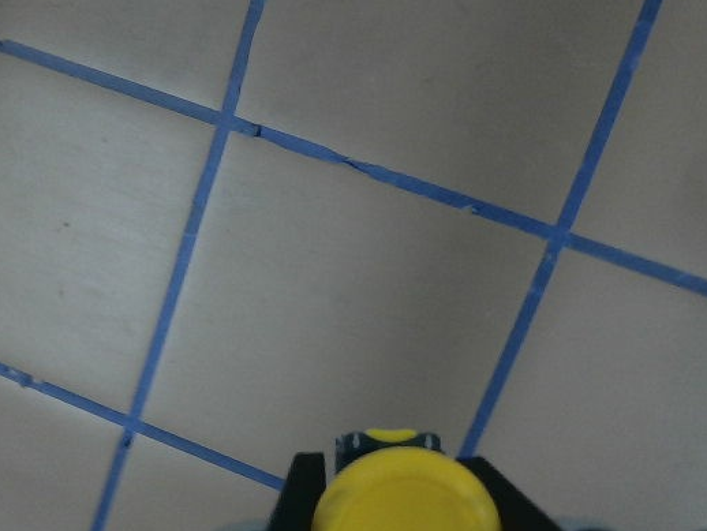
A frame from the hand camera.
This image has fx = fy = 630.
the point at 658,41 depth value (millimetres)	389
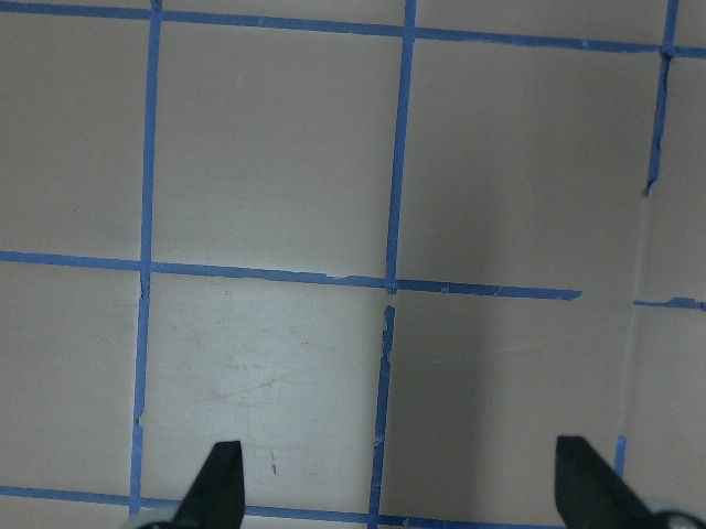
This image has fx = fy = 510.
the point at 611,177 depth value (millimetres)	492
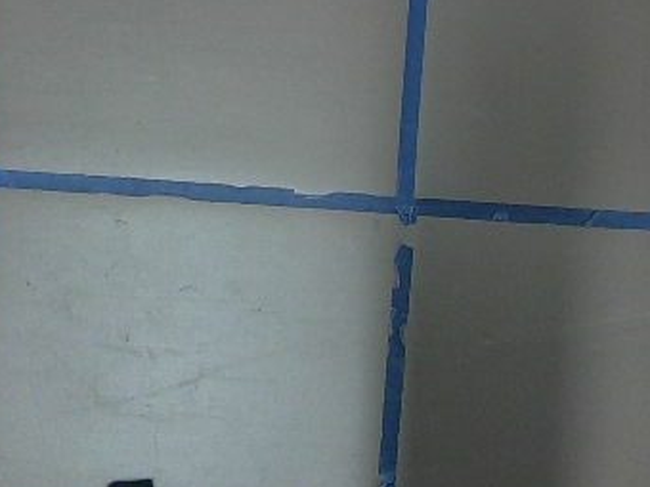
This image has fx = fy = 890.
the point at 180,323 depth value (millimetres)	509
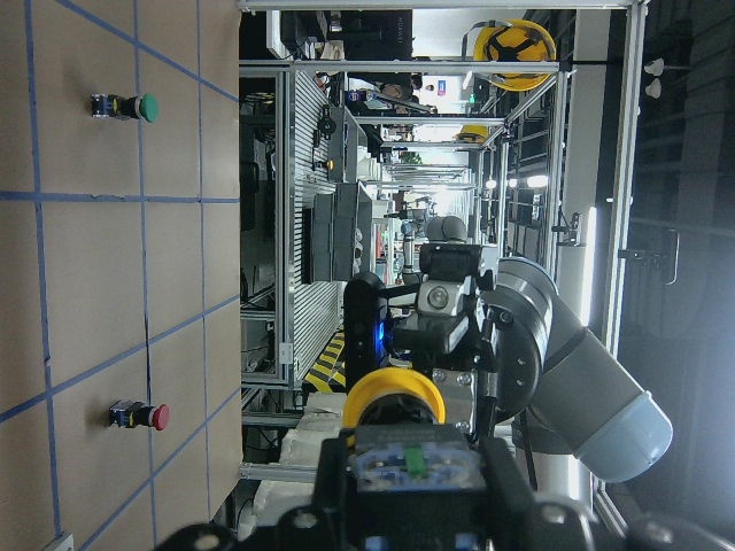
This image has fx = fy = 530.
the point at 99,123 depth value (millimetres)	740
